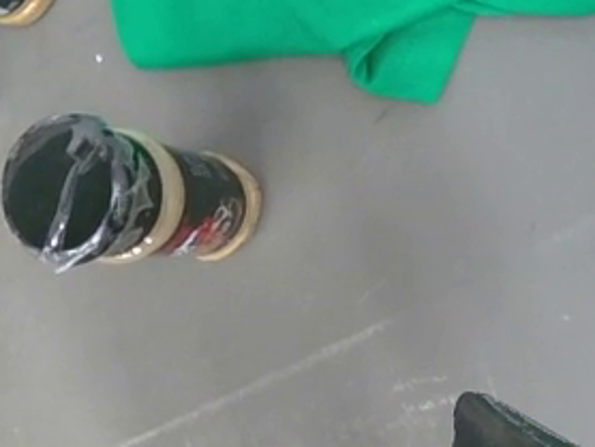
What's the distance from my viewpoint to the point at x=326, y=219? around 0.310m
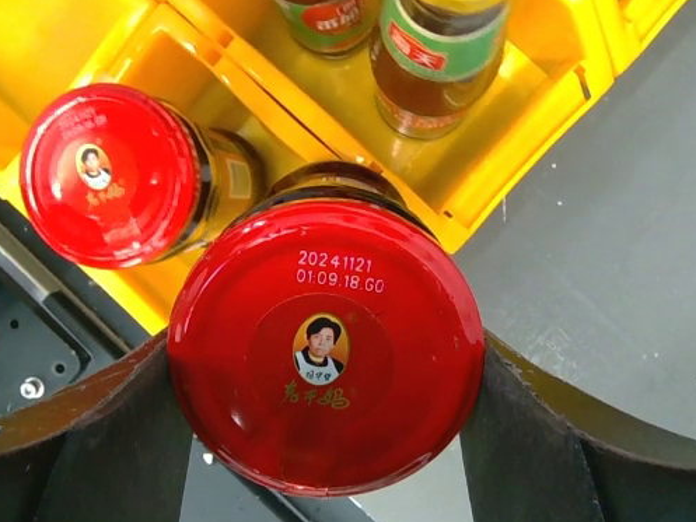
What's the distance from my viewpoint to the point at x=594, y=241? around 0.308m
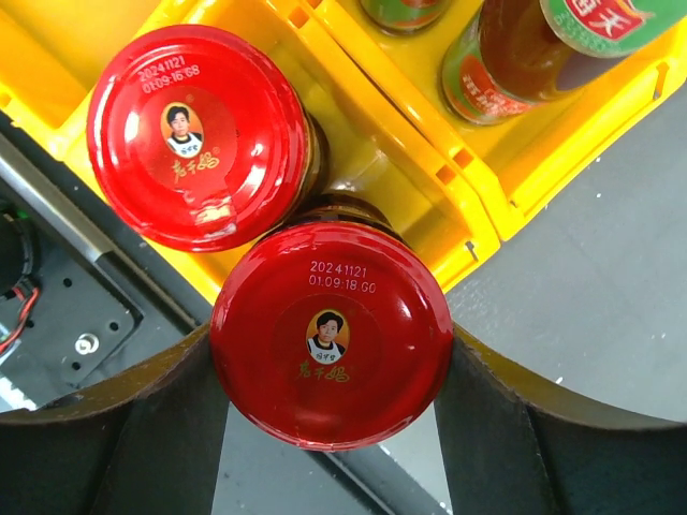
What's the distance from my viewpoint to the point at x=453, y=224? around 0.236m
